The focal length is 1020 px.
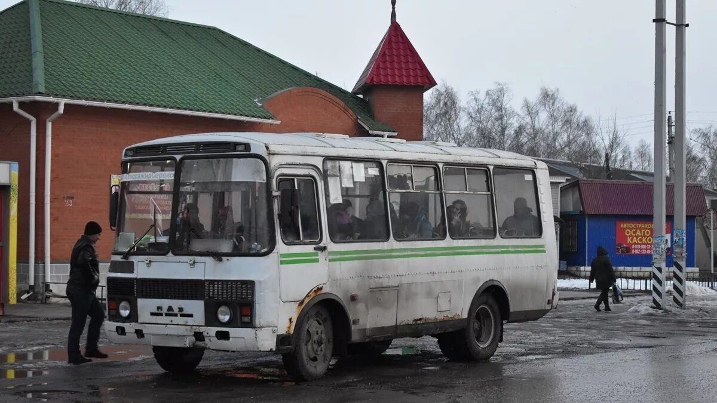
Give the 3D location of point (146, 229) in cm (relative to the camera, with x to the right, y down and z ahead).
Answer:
(-245, 32, 1180)

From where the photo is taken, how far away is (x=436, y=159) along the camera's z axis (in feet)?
45.4

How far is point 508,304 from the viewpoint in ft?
48.2

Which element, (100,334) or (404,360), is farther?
(100,334)

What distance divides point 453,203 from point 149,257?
4.45 meters

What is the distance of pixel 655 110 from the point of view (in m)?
25.5

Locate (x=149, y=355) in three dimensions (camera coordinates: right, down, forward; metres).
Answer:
(-2.94, 2.17, 14.45)

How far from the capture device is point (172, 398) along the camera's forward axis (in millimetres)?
10422

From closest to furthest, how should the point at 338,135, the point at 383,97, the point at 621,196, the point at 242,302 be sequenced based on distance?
the point at 242,302 → the point at 338,135 → the point at 383,97 → the point at 621,196

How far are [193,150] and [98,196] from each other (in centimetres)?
1441

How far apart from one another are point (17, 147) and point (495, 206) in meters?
14.2

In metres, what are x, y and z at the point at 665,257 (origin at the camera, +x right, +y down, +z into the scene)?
(7.69, 1.39, 25.69)

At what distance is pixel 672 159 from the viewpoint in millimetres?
53594

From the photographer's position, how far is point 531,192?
1541 cm

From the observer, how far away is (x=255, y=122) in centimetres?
2850

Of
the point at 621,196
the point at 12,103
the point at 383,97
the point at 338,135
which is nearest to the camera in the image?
the point at 338,135

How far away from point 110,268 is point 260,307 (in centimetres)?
218

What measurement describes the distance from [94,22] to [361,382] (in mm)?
20829

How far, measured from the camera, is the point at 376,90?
3344 cm

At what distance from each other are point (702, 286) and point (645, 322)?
1823 centimetres

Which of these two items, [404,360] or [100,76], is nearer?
[404,360]

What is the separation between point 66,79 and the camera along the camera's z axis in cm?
2472

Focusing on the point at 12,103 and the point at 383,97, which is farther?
the point at 383,97
